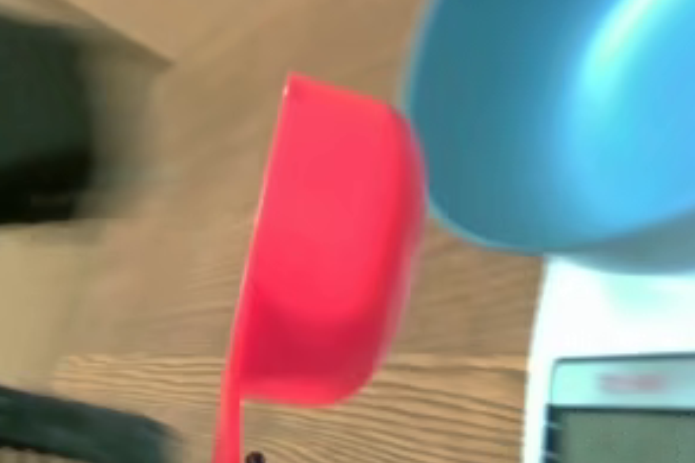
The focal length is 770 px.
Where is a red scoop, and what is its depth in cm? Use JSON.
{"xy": [340, 207], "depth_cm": 12.3}
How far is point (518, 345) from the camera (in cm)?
32.4
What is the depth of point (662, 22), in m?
0.268
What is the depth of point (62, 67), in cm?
6.7
